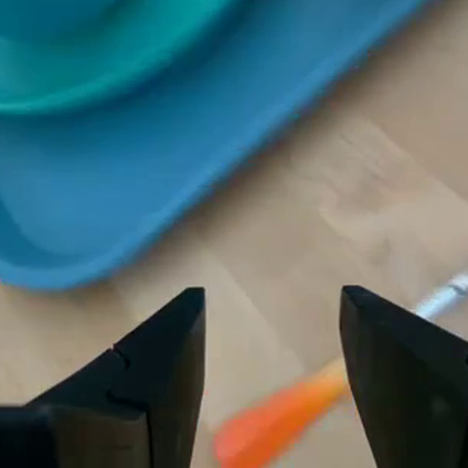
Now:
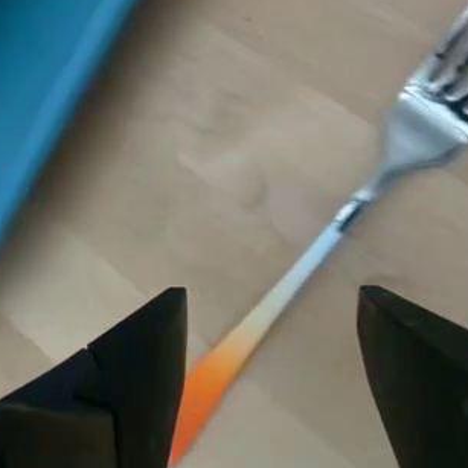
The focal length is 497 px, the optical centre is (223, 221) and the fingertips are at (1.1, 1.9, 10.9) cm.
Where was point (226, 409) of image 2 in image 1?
[309, 440]
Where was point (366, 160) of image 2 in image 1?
out of view
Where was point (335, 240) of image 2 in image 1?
[444, 304]
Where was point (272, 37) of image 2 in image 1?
[417, 140]
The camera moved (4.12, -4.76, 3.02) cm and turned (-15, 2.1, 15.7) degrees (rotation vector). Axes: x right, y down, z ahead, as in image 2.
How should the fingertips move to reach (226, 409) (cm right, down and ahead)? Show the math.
Match in image 1: (309, 440)
Lens distortion: small
With the camera's turn undone = (309, 440) rotated by (15, -2.1, -15.7) degrees = (320, 272)
Parallax in y = 272 − 409 = -137 px
Pixels from centre = 272 − 221 = 51 px
Depth = (focal length × move down − pixels from centre × move ahead) / parallax = (497 × (-4.76) − 51 × 3.02) / (-137) = (-2365.72 − 154.02) / (-137) = -2519.74 / (-137) = 18.4 cm
Right of the camera = (x − centre x) × depth / focal length = (226 − 223) × 18.4 / 497 = 0.1 cm
Down from the camera = (y − centre y) × depth / focal length = (409 − 221) × 18.4 / 497 = 7.0 cm
Offset = (right, down, depth) − fingertips = (0.1, 7.0, 18.4) − (1.1, 1.9, 10.9) = (-1.0, 5.1, 7.5) cm
Between the fingers? no
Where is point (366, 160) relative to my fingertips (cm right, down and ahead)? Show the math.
Match in image 1: out of view, so can't triangulate
Depth by eye ≈ 16.2 cm
Right of the camera = (x − centre x) × depth / focal length = (366 − 223) × 16.2 / 497 = 4.7 cm
Down from the camera = (y − centre y) × depth / focal length = (160 − 221) × 16.2 / 497 = -2.0 cm
Offset = (right, down, depth) − fingertips = (4.7, -2.0, 16.2) − (1.1, 1.9, 10.9) = (3.6, -3.9, 5.3) cm
Between the fingers? no
